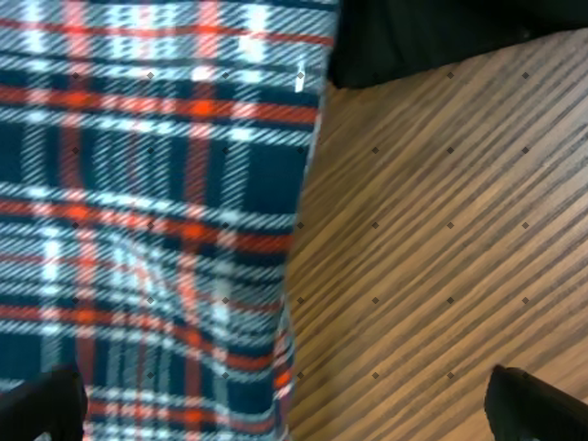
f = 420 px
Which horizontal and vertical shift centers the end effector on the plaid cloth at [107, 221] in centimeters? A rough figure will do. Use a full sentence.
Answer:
The horizontal and vertical correction to target the plaid cloth at [107, 221] is 6 cm left and 2 cm up.
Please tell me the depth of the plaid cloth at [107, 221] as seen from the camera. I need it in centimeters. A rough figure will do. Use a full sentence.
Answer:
The distance between the lens and the plaid cloth at [107, 221] is 13 cm.
